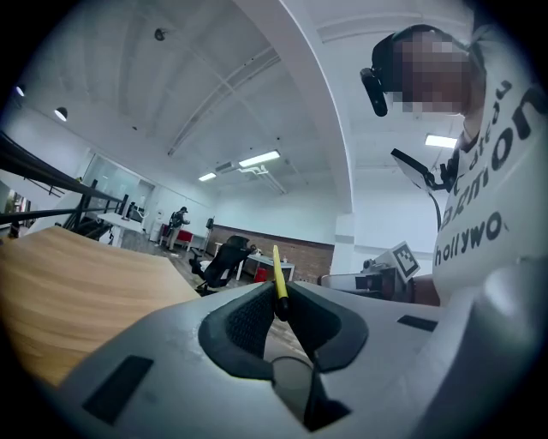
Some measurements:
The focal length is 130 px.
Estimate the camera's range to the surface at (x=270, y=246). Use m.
roughly 3.734 metres
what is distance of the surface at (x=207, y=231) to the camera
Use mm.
roughly 5391 millimetres
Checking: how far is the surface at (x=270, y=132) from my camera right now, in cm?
roughly 254.6 centimetres
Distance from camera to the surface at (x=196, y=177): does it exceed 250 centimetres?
yes
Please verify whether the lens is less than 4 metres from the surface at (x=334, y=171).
yes
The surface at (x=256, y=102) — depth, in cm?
roughly 192.4 centimetres
